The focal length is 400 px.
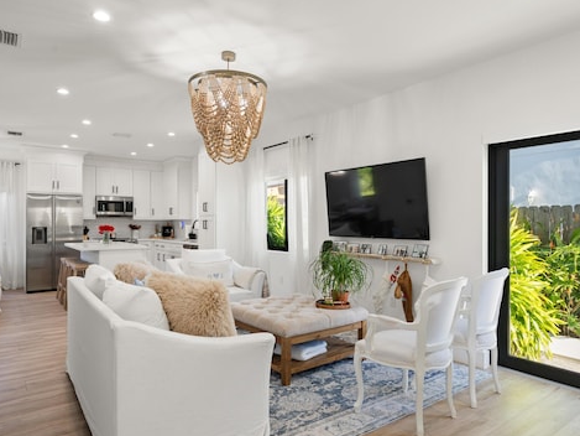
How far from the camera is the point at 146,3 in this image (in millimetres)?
2630

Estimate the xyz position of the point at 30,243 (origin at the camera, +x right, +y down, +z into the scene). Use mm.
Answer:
(-4768, 469, 7213)

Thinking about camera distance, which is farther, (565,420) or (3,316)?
(3,316)

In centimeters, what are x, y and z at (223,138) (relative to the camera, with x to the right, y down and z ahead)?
(-57, -68, 345)

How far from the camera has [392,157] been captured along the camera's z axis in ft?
14.8

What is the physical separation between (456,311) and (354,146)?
2.71 meters

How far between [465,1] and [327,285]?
2371 mm

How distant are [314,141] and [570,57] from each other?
2.89 meters

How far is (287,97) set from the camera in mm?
4658

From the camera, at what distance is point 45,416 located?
8.44 ft

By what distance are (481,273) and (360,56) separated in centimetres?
219

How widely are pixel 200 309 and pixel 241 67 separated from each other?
2.48 metres

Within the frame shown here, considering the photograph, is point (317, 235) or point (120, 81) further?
point (317, 235)

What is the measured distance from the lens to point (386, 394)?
299 centimetres

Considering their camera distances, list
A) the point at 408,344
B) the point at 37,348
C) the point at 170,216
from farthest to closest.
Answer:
the point at 170,216 → the point at 37,348 → the point at 408,344

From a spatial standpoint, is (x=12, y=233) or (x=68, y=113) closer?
(x=68, y=113)

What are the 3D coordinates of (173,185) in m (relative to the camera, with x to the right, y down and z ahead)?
(-2.52, -0.70, 8.66)

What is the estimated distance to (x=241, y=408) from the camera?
2167 mm

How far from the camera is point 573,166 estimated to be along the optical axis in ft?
10.9

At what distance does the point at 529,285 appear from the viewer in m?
3.61

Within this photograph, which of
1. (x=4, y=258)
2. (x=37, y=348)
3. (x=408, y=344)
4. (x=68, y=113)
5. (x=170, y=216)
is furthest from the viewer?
(x=170, y=216)

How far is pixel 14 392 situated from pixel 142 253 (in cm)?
293

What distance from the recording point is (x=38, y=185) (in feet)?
23.8
